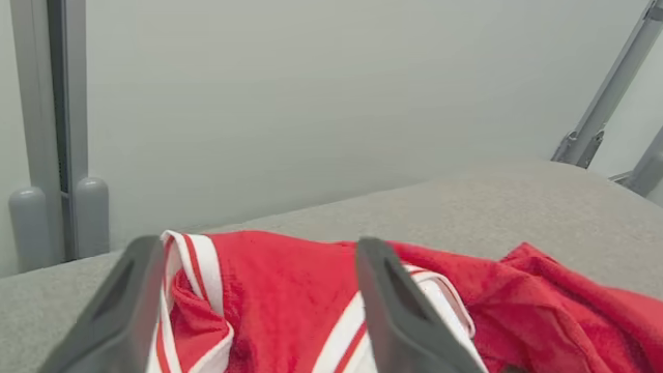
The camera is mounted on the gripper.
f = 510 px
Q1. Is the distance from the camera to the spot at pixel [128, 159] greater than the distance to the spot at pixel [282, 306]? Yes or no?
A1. Yes.

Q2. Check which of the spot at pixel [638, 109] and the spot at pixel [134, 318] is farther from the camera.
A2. The spot at pixel [638, 109].

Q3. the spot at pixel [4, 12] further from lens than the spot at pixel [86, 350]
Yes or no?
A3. Yes.

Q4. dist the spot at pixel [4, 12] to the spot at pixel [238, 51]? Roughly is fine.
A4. About 0.24 metres.

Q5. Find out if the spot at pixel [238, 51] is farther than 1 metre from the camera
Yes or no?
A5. No.

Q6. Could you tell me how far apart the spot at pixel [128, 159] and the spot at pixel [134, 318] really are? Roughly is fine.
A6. About 0.55 metres.

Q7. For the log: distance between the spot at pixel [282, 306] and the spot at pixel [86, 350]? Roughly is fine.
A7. About 0.19 metres.

